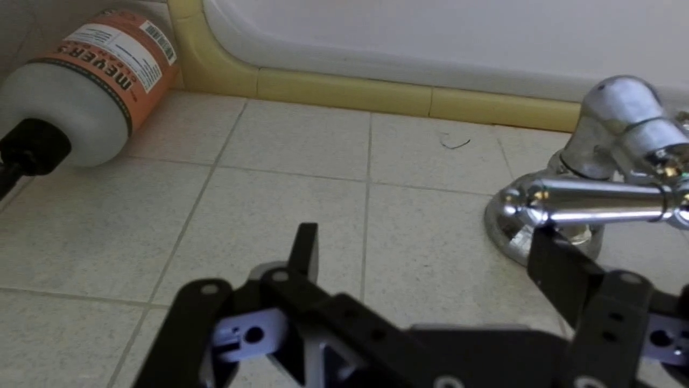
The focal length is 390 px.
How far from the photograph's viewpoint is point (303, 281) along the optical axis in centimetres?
11.3

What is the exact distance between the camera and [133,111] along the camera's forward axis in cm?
25.2

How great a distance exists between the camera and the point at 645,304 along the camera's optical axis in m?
0.10

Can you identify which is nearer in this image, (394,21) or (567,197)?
(567,197)

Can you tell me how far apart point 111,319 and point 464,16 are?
332mm

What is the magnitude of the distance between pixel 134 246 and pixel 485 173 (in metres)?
0.24

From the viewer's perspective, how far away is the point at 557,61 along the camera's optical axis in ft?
1.14

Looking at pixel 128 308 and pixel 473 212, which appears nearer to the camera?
pixel 128 308

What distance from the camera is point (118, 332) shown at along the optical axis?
0.19m

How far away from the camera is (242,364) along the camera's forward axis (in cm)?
18.9

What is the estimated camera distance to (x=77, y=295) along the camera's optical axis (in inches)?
7.97

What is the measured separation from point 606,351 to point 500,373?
0.82 inches

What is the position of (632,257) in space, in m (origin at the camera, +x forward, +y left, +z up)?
(0.253, -0.182, -0.040)

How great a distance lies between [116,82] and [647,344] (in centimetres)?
28.4

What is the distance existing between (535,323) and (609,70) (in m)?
0.26

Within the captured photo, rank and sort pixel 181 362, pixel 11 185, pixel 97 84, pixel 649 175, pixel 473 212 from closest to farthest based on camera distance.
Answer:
pixel 181 362, pixel 649 175, pixel 11 185, pixel 97 84, pixel 473 212

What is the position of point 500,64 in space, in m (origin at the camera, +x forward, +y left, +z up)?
(0.347, -0.135, 0.114)

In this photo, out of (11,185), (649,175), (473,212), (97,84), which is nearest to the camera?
(649,175)

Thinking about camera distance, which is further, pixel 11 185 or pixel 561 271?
pixel 11 185

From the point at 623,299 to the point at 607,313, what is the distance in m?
0.01

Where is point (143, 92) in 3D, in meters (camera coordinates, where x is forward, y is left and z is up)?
(0.264, 0.136, 0.068)

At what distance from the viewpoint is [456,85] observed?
0.35m

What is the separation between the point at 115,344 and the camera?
0.19m
